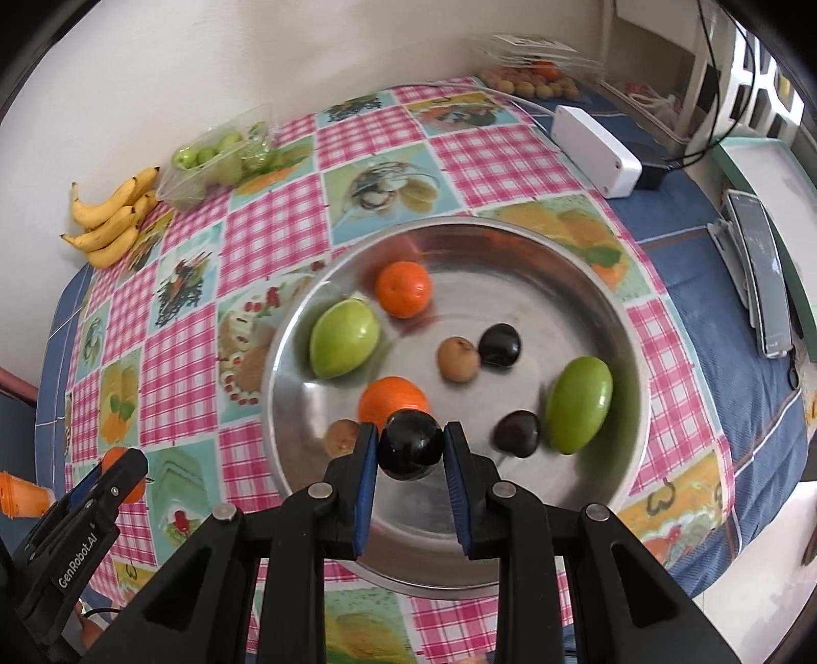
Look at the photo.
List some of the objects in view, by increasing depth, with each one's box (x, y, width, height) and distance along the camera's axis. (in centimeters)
1. green fruit: [543, 357, 70, 98]; 14.8 cm
2. brown longan: [437, 337, 43, 46]; 17.7 cm
3. green fruit: [309, 299, 71, 80]; 18.4 cm
4. white power strip: [550, 105, 92, 94]; 20.4 cm
5. metal tray: [262, 217, 388, 382]; 21.3 cm
6. clear plastic container: [157, 105, 121, 105]; 27.4 cm
7. green fruit: [213, 154, 30, 32]; 29.5 cm
8. green fruit: [172, 146, 25, 24]; 30.6 cm
9. green fruit: [218, 131, 25, 22]; 32.5 cm
10. green fruit: [196, 147, 21, 18]; 33.0 cm

